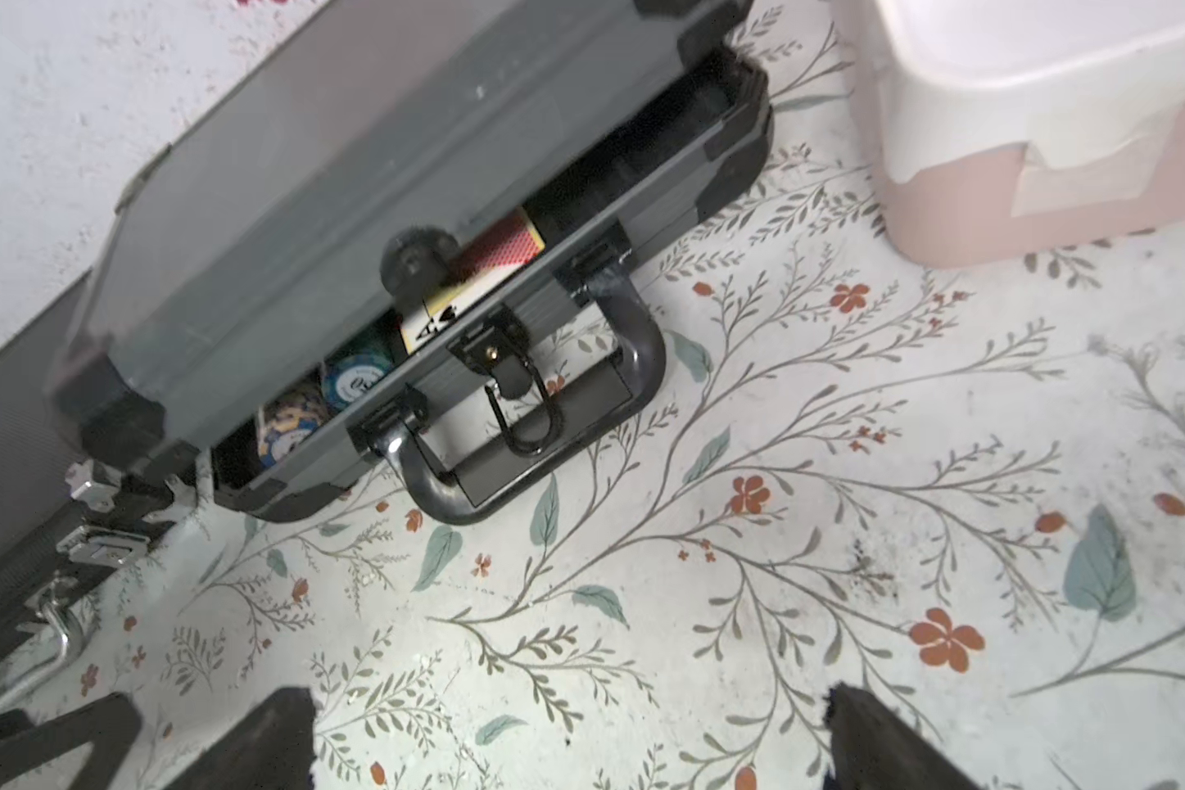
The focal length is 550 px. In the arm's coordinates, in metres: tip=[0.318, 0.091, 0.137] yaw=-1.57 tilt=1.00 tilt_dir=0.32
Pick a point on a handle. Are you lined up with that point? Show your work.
Handle: at (614, 388)
Where the gripper would land if it went straight down: (728, 716)
Error right in the picture ≈ -0.031 m
Error up in the picture ≈ 0.121 m
Picture right, in the arm's axes = (cos(yaw), sin(yaw)) = (cos(-1.57), sin(-1.57)) = (0.001, -1.000)
Picture up, in the arm's axes = (-sin(yaw), cos(yaw)) = (1.000, 0.001)
Move = error right × picture right + error up × picture up = -0.031 × (0.001, -1.000) + 0.121 × (1.000, 0.001) = (0.121, 0.031) m
New position = tip + move = (0.318, 0.091) + (0.121, 0.031) = (0.439, 0.122) m
Distance to move = √(0.121² + 0.031²) = 0.125 m
Lined up (within 0.02 m)? 0.125 ≥ 0.02, so no
